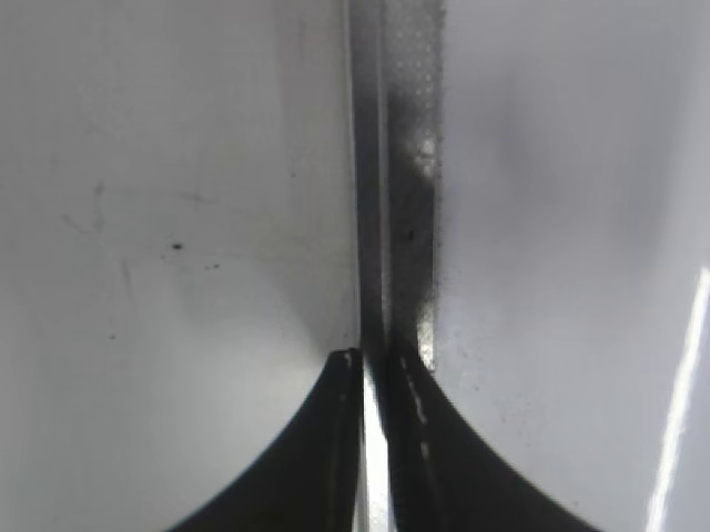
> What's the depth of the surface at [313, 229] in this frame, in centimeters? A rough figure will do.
Close to 11 centimeters.
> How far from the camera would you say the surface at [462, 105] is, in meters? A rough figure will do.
Maybe 0.11 meters.
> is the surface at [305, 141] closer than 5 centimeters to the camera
no
